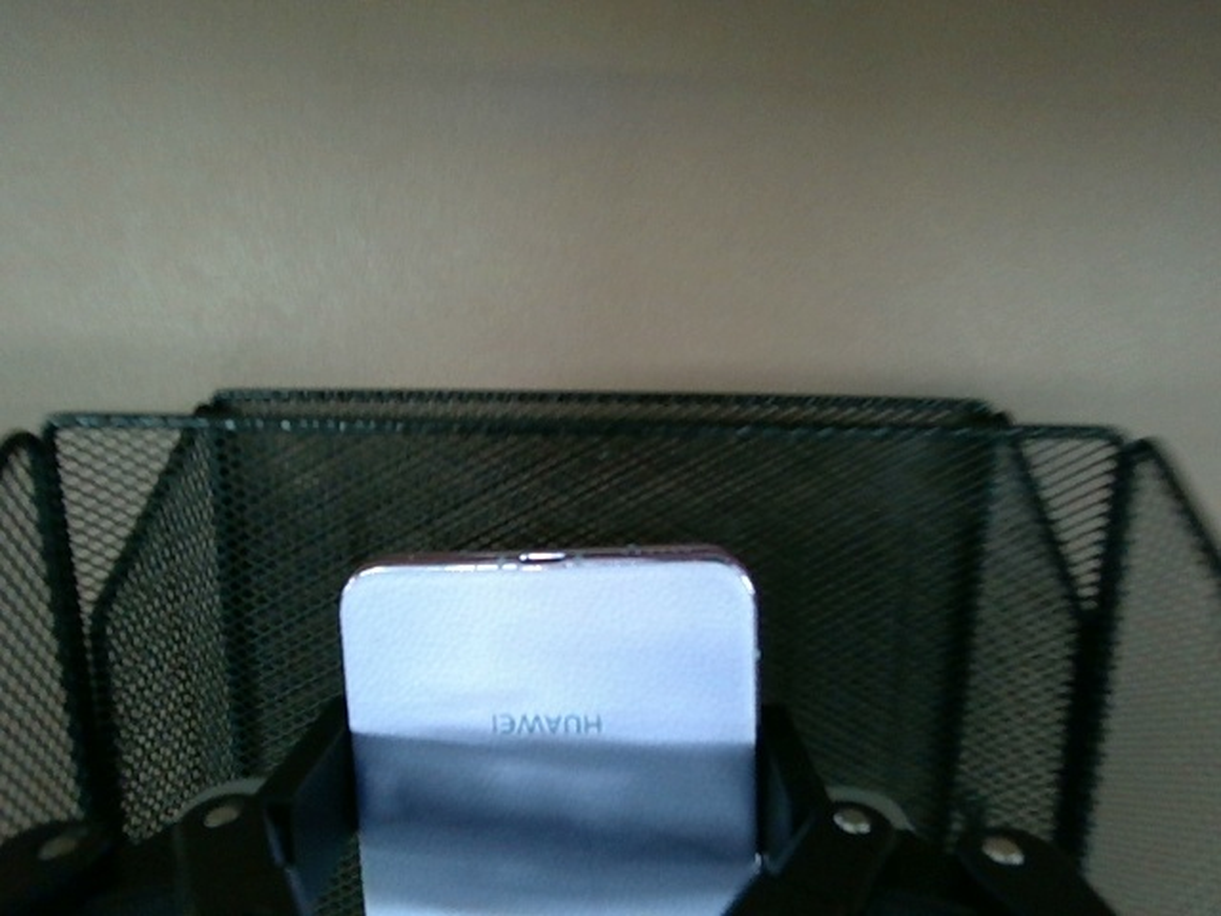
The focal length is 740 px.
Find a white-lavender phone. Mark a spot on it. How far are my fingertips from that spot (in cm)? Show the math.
Where the fingertips would meet: at (566, 729), depth ≈ 16.4 cm
White-lavender phone: at (554, 707), depth ≈ 13.5 cm
Forward = object depth − fingertip depth = 13.5 − 16.4 = -2.9 cm
Right of the fingertips ≈ 0.0 cm
Down from the fingertips ≈ -1.5 cm
Total distance = √(forward² + right² + down²) = √((-2.9)² + 0.0² + (-1.5)²) = 3.3 cm
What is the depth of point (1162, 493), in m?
0.16
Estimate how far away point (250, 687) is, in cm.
23.5
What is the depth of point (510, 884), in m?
0.14
